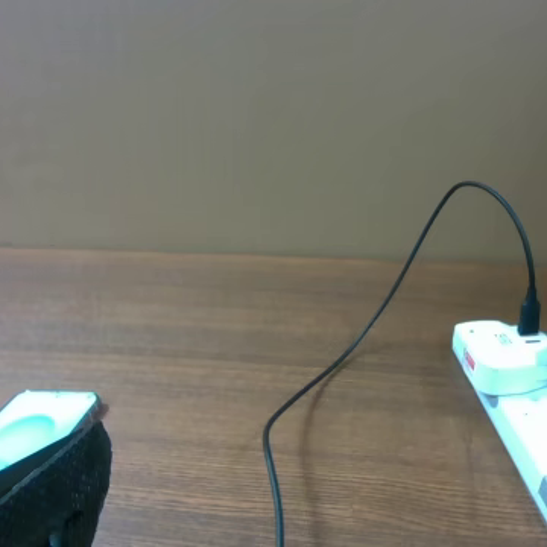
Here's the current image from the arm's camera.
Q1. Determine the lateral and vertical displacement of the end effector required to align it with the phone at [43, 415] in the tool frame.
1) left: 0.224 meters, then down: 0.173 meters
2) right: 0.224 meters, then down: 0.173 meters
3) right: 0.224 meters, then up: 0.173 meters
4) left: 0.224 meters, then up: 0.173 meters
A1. 1

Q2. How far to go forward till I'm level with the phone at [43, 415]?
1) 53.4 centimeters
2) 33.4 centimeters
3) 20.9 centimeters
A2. 3

